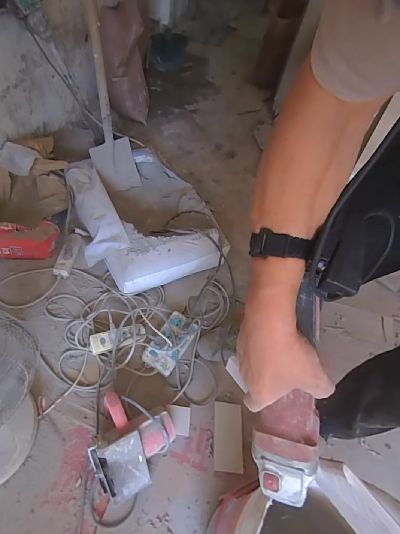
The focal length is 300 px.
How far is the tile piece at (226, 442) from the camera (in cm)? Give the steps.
Edges: (227, 402), (228, 473)
True size ≈ 18.7 cm
Size in the image = √((228 − 227)² + (473 − 402)²) = 71 px
Distance from the camera = focal length × true size / size in the image = 300 × 18.7 / 71 = 79.0 cm
